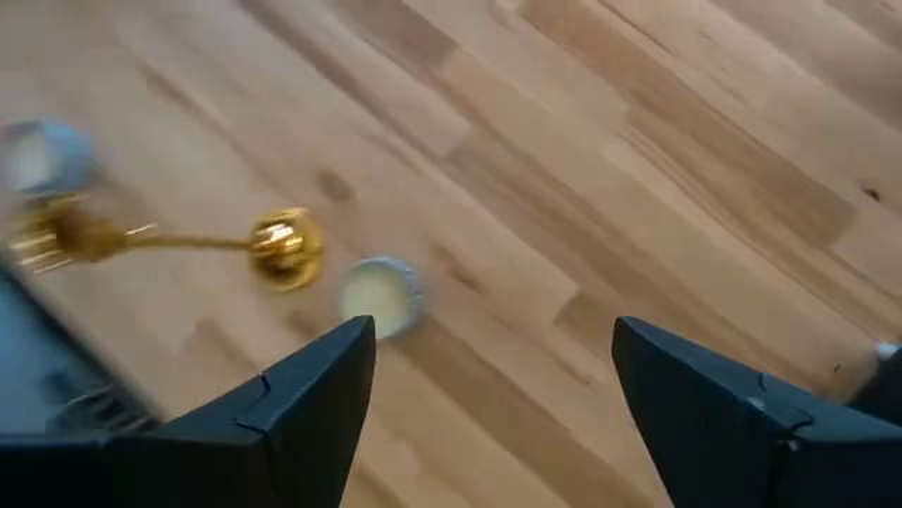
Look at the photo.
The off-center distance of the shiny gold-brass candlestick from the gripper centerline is 18.7 centimeters left.
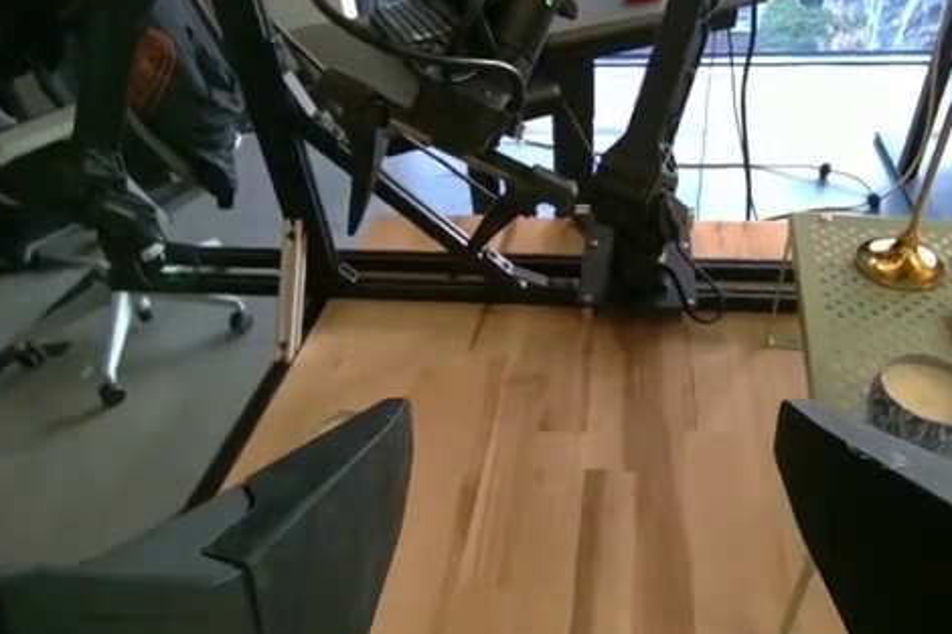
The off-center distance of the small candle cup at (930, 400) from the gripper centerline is 21.0 centimeters right.
